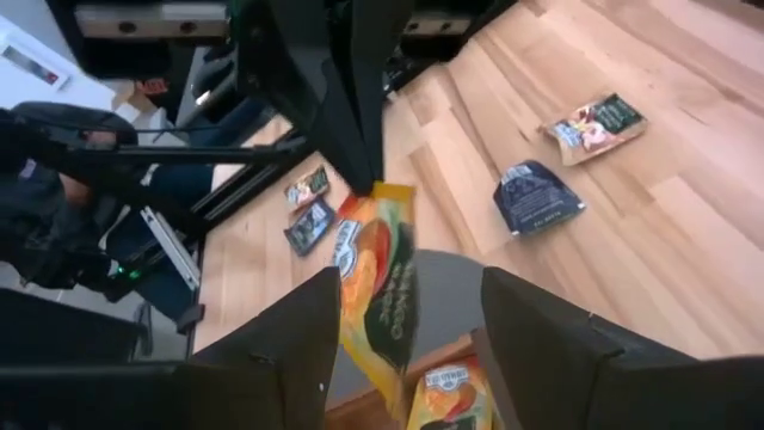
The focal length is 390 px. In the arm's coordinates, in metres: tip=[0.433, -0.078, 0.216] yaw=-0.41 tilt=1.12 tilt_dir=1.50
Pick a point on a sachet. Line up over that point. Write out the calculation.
Sachet: pixel (376, 269)
Going straight down, the gripper lands at: (585, 414)
Offset right in the picture ≈ -0.018 m
Offset up in the picture ≈ 0.013 m
Picture right, in the arm's axes = (cos(yaw), sin(yaw)) = (cos(-0.41), sin(-0.41)) = (0.917, -0.399)
Picture up, in the arm's axes = (-sin(yaw), cos(yaw)) = (0.399, 0.917)
Move = offset right · picture right + offset up · picture up = -0.018 · (0.917, -0.399) + 0.013 · (0.399, 0.917) = (-0.011, 0.019) m
New position = tip + move = (0.433, -0.078) + (-0.011, 0.019) = (0.422, -0.059) m
Distance to move = √((-0.011)² + 0.019²) = 0.022 m
Lined up to begin with (within 0.02 m)? 0.022 ≥ 0.02, so no
